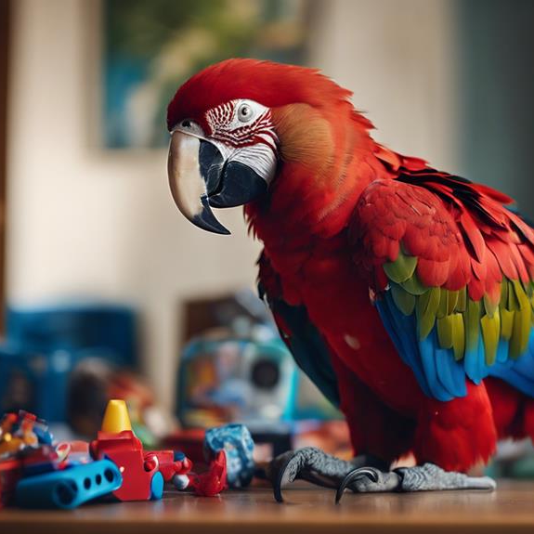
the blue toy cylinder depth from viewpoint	93 centimeters
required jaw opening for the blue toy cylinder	3 centimeters
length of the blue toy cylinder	7 centimeters
